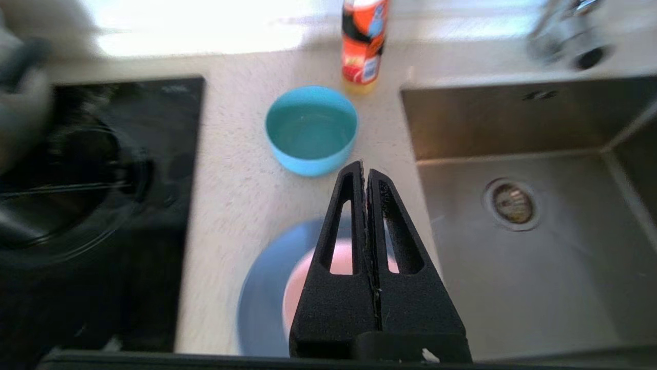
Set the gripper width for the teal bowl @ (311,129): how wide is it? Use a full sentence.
For the teal bowl @ (311,129), the width is 0.11 metres.
